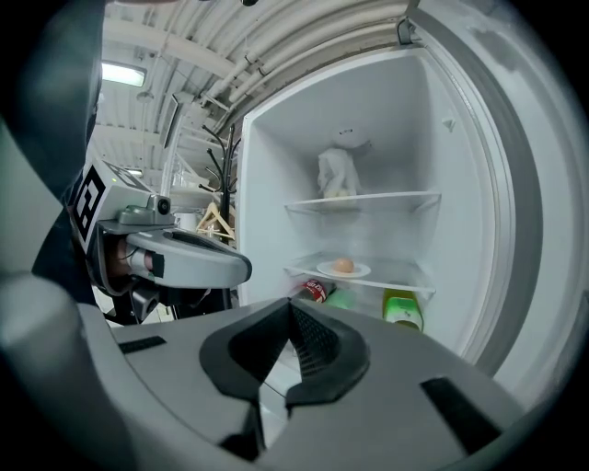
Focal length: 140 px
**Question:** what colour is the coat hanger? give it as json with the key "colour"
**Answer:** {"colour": "light brown"}

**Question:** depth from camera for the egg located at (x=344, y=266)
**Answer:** 14.3 inches

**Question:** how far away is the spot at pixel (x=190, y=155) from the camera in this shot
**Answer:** 40.9 inches

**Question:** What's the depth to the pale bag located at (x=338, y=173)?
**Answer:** 16.8 inches

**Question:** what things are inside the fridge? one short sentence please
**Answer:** there's a crumpled white bag, a small plate with an egg on it, a red item that looks like a cola bottle, something pale green, and a green and yellow container.

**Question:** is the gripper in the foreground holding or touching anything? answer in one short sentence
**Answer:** no, its black jaws look empty and aren't touching anything.

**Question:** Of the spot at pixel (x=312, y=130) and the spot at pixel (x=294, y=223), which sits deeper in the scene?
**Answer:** the spot at pixel (x=294, y=223)

